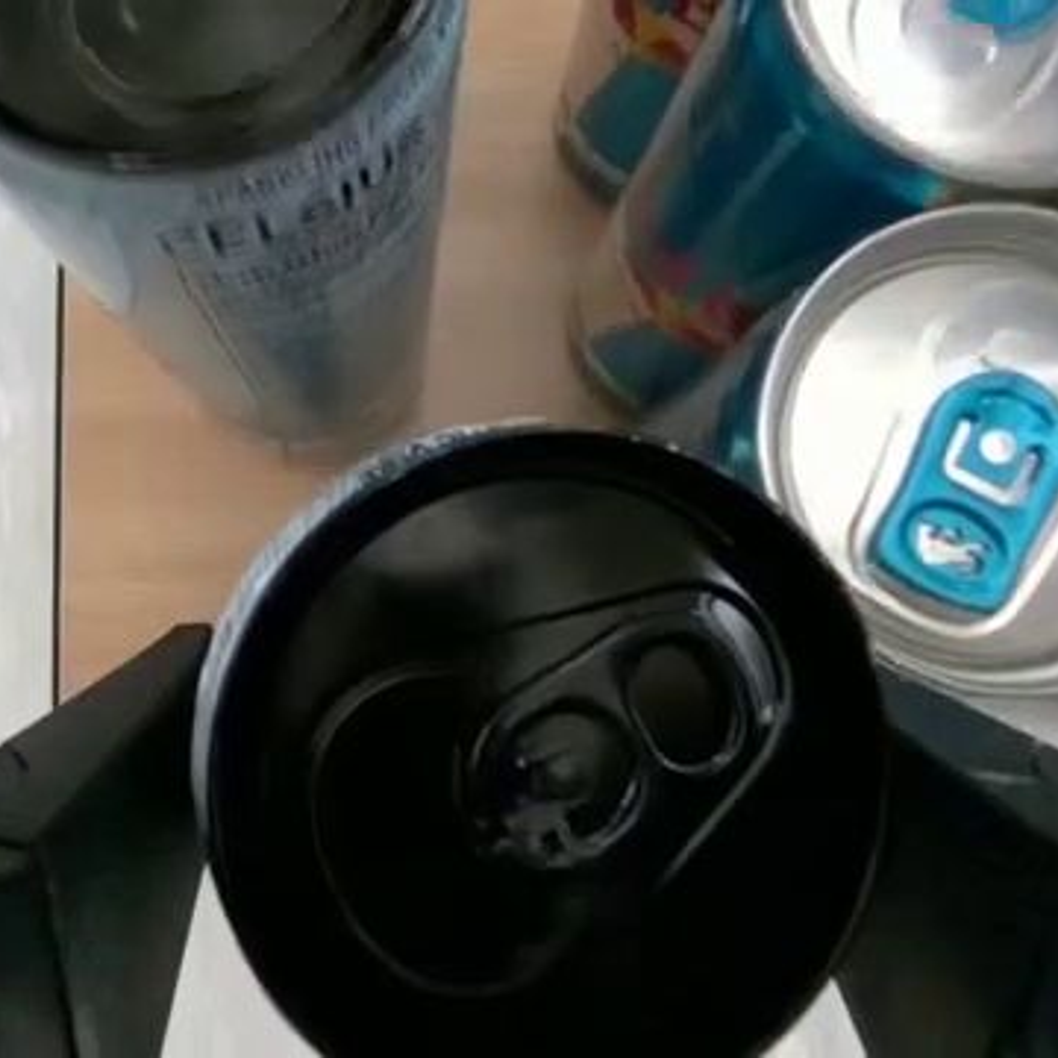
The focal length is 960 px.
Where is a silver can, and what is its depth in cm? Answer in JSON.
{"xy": [983, 415], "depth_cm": 10.2}
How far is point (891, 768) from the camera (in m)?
0.078
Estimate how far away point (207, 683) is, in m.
0.079
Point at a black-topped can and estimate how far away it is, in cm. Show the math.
Location: (545, 762)
Opposite edges: (195, 740), (883, 740)
Size in the image = 883 - 195 = 688 px
Real size ~ 5.6 cm
Distance from the camera = focal length * real size / size in the image = 960 * 5.6 / 688 = 7.8 cm
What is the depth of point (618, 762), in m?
0.078
